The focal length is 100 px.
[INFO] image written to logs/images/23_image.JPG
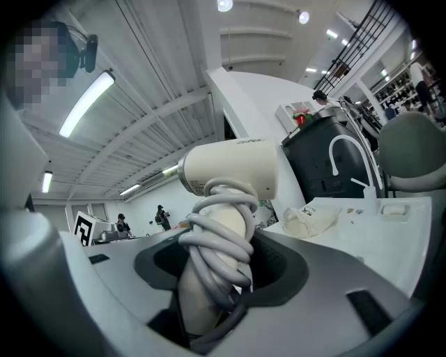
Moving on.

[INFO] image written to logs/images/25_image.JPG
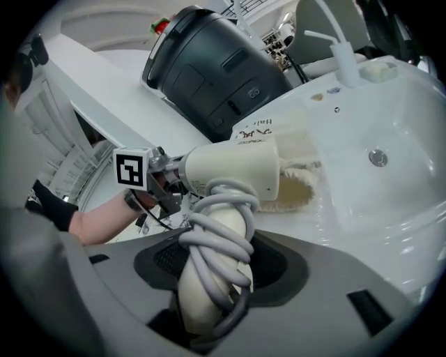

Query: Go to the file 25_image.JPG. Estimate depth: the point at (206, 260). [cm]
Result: 6 cm
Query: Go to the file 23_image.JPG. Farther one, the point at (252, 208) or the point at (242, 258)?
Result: the point at (252, 208)
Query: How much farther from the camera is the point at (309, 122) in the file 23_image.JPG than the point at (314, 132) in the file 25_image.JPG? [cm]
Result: 35 cm
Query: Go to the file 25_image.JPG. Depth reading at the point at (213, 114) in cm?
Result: 51 cm
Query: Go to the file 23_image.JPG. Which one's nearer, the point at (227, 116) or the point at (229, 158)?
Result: the point at (229, 158)
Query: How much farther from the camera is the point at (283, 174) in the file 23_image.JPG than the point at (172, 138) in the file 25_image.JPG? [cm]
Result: 41 cm
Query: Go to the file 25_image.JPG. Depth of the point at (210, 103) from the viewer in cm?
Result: 47 cm
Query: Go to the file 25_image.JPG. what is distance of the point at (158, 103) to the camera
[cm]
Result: 41 cm
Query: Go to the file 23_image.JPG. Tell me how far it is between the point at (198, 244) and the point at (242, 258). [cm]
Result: 4 cm
